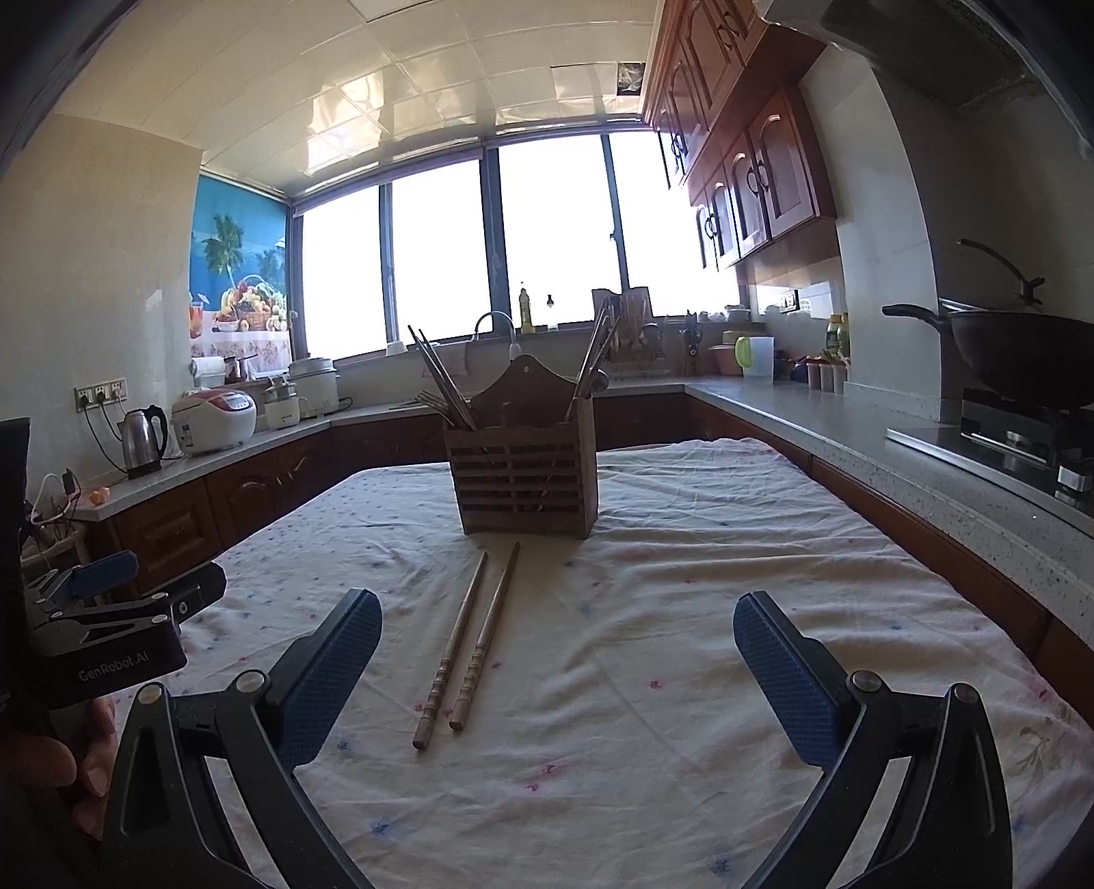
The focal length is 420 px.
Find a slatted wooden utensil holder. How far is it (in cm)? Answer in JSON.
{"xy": [522, 473], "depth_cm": 41.8}
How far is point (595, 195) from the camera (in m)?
1.924
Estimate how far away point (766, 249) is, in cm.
113.8
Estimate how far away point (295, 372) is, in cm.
176.7
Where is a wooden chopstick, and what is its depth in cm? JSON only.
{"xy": [472, 674], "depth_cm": 22.6}
